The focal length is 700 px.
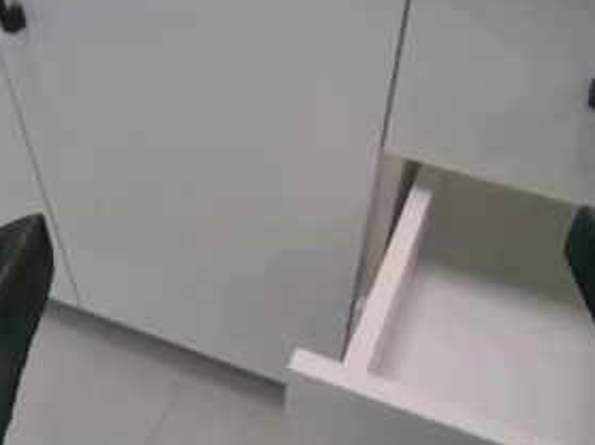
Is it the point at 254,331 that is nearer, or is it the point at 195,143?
the point at 195,143

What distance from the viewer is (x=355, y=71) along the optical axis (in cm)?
57.1

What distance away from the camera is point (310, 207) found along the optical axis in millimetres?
696

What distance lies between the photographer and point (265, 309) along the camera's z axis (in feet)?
2.77

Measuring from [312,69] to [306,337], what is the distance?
1.238 feet

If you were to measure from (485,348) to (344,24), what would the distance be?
34.2cm

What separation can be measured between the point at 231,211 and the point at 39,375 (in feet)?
1.62

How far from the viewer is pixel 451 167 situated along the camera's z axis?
602 millimetres

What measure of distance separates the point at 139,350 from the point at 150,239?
314mm

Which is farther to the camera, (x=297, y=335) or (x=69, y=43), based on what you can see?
(x=297, y=335)

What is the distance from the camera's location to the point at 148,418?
100.0 cm

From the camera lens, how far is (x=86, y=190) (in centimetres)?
80.0

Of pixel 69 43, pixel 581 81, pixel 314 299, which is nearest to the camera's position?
pixel 581 81

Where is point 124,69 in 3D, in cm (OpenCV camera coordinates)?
(-16.1, -14.1, 65.0)

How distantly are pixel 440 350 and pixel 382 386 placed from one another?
0.25 m

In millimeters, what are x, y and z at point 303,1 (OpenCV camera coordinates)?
(2, -166, 542)

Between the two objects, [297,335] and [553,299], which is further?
[297,335]

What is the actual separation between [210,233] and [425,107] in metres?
0.30

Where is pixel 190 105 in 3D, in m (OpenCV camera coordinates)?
(-0.101, -0.108, 0.656)

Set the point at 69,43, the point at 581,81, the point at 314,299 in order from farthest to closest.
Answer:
the point at 314,299
the point at 69,43
the point at 581,81

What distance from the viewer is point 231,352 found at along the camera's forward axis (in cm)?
93.5

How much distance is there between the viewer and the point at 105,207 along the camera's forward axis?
80.7 centimetres

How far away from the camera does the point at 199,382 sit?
1.04m
